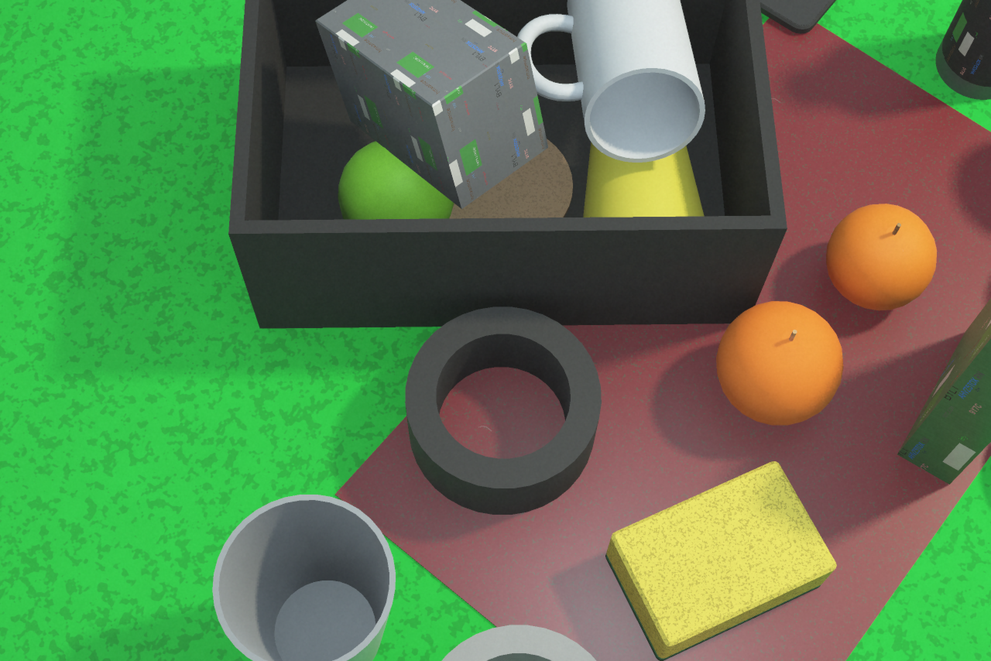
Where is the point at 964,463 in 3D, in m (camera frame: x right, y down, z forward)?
(0.264, 0.075, 0.786)

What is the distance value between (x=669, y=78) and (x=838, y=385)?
208 millimetres

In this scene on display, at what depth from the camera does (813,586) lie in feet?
2.541

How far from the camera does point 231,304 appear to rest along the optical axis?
86.2 centimetres

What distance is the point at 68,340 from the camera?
0.850m

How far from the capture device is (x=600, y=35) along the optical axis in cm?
79.1

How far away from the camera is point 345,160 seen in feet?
2.958

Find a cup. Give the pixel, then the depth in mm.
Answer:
[305, 582], 781 mm

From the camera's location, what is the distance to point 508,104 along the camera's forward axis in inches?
29.94

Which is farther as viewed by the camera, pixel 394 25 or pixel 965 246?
pixel 965 246

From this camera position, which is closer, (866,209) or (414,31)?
(414,31)

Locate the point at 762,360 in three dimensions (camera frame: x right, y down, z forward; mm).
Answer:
(149, 17, 781)

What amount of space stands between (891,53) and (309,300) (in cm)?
43.5

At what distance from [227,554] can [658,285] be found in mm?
292

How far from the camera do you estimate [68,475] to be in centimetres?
81.4

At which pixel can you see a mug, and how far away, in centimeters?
[620, 51], 77.2 centimeters

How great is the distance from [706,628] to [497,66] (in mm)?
318

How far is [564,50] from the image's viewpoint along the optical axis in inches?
36.28

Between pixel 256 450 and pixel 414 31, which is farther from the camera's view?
pixel 256 450
